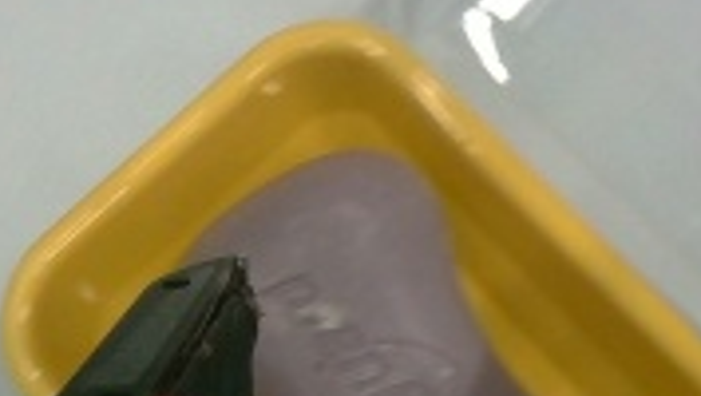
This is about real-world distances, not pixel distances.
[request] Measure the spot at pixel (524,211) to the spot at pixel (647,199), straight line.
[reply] about 43 millimeters
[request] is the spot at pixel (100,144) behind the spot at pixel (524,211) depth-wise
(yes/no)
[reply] yes
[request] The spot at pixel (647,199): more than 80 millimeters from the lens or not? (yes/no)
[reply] yes
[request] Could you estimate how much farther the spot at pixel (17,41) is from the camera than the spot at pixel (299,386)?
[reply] about 79 millimeters
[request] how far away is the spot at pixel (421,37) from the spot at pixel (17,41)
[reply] about 96 millimeters
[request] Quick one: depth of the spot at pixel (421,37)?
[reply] about 195 millimeters
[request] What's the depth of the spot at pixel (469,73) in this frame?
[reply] about 191 millimeters
